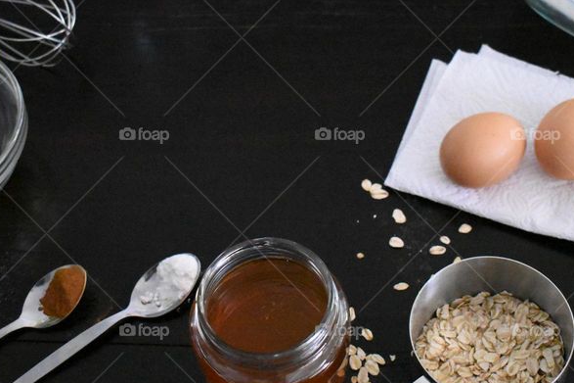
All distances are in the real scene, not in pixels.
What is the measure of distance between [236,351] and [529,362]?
0.89ft

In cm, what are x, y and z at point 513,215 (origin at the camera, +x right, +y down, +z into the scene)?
(22, 2, 94)

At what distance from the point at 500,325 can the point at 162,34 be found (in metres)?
0.51

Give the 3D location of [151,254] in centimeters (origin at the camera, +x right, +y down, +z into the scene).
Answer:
(-13, 6, 96)

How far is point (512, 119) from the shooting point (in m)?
0.96

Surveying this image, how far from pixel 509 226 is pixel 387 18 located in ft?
0.97

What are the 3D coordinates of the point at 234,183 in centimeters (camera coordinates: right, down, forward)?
(-5, -1, 100)

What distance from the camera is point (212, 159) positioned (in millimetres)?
1019

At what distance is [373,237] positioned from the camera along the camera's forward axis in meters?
0.96

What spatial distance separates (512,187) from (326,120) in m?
0.21

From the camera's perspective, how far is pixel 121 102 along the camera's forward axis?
3.50 feet

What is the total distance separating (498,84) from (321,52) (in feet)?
0.66

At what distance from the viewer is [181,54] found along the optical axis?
1.10 metres

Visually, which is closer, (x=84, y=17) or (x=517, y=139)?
(x=517, y=139)

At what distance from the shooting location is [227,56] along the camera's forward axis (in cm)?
109

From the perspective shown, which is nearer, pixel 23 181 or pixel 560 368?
pixel 560 368

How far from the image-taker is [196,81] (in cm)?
107

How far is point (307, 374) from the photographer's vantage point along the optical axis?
0.78 metres

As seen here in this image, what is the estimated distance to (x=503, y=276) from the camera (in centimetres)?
87

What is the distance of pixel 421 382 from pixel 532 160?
11.5 inches
